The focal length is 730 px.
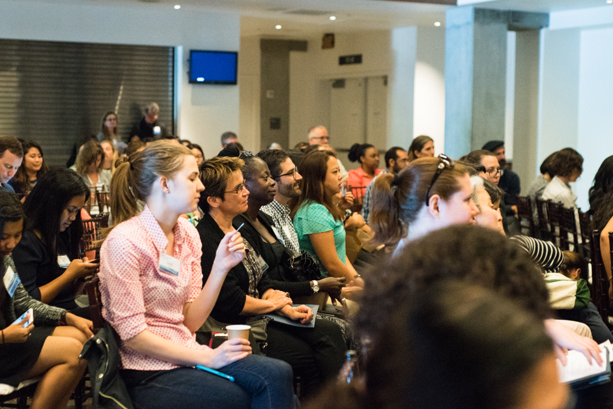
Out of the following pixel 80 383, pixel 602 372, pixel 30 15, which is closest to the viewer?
pixel 602 372

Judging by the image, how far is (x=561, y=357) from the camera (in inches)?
77.4

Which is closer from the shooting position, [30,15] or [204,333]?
[204,333]

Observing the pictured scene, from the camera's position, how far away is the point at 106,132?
10.1 metres

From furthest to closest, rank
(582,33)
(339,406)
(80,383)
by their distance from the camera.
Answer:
(582,33) → (80,383) → (339,406)

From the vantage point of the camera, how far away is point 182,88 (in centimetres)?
1066

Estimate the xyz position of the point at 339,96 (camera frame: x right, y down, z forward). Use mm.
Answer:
(646, -2160, 14574)

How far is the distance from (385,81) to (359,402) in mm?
12929

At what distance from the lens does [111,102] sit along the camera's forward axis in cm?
1056

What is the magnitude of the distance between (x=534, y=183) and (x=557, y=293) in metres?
4.84

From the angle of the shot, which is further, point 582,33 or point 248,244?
point 582,33

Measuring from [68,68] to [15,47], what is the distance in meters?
0.74

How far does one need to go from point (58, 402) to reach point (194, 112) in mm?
8306

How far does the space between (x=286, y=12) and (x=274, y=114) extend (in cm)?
443

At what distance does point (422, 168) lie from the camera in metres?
2.75

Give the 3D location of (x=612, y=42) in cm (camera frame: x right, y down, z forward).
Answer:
(472, -251, 1149)

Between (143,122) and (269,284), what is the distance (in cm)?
768

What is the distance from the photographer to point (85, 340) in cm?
301

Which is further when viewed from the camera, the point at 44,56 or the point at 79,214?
the point at 44,56

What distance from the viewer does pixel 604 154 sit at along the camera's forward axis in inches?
460

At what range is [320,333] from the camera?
3224mm

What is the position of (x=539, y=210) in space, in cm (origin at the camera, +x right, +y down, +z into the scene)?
(203, 5, 647)

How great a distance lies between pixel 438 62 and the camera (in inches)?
493
